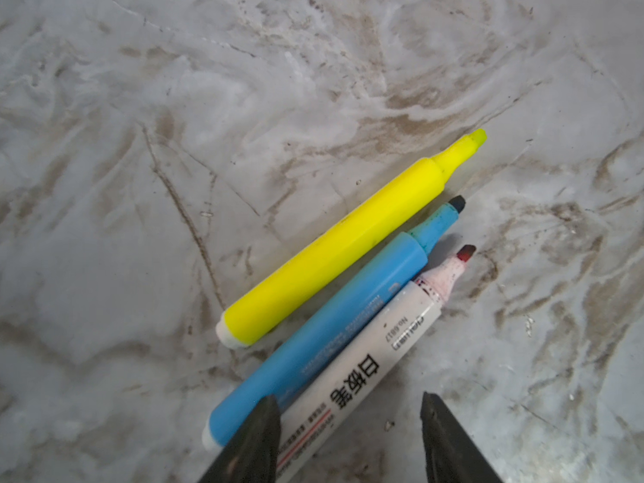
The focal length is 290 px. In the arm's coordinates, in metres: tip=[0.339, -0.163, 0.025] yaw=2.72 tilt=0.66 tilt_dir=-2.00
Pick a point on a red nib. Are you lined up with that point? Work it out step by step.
Red nib: at (466, 253)
Spot straight below the gripper: (355, 407)
Error right in the picture ≈ 0.043 m
Error up in the picture ≈ 0.050 m
Picture right, in the arm's axes = (cos(yaw), sin(yaw)) = (cos(2.72), sin(2.72)) = (-0.912, 0.409)
Picture up, in the arm's axes = (-sin(yaw), cos(yaw)) = (-0.409, -0.912)
Move = error right · picture right + error up · picture up = 0.043 · (-0.912, 0.409) + 0.050 · (-0.409, -0.912) = (-0.060, -0.028) m
Goal = tip + move = (0.339, -0.163) + (-0.060, -0.028) = (0.279, -0.191) m
Length of the move = √((-0.060)² + (-0.028)²) = 0.066 m
Lined up (within 0.02 m)? 0.066 ≥ 0.02, so no
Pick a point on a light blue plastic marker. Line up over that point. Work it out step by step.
Light blue plastic marker: at (326, 331)
Spot straight below the gripper: (355, 407)
Error right in the picture ≈ -0.011 m
Error up in the picture ≈ 0.024 m
Picture right, in the arm's axes = (cos(yaw), sin(yaw)) = (cos(2.72), sin(2.72)) = (-0.912, 0.409)
Picture up, in the arm's axes = (-sin(yaw), cos(yaw)) = (-0.409, -0.912)
Move = error right · picture right + error up · picture up = -0.011 · (-0.912, 0.409) + 0.024 · (-0.409, -0.912) = (0.000, -0.026) m
Goal = tip + move = (0.339, -0.163) + (0.000, -0.026) = (0.339, -0.189) m
Length of the move = √(0.000² + (-0.026)²) = 0.026 m
Lined up already (within 0.02 m)? 0.026 ≥ 0.02, so no
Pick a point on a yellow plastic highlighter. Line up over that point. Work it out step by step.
Yellow plastic highlighter: at (348, 241)
Spot straight below the gripper: (355, 407)
Error right in the picture ≈ -0.003 m
Error up in the picture ≈ 0.053 m
Picture right, in the arm's axes = (cos(yaw), sin(yaw)) = (cos(2.72), sin(2.72)) = (-0.912, 0.409)
Picture up, in the arm's axes = (-sin(yaw), cos(yaw)) = (-0.409, -0.912)
Move = error right · picture right + error up · picture up = -0.003 · (-0.912, 0.409) + 0.053 · (-0.409, -0.912) = (-0.019, -0.050) m
Goal = tip + move = (0.339, -0.163) + (-0.019, -0.050) = (0.320, -0.213) m
Length of the move = √((-0.019)² + (-0.050)²) = 0.053 m
Lined up already (within 0.02 m)? 0.053 ≥ 0.02, so no
